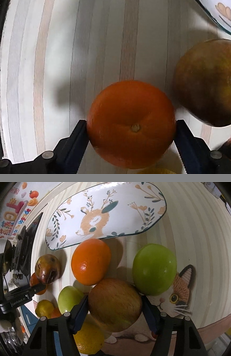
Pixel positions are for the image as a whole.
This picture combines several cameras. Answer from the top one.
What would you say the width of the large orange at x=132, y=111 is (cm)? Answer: 5.7 centimeters
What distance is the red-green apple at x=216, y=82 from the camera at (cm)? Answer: Approximately 8.8 centimeters.
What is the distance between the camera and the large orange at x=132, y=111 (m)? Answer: That's 0.093 meters.
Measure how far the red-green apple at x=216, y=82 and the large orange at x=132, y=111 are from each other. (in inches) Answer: They're about 2.1 inches apart.
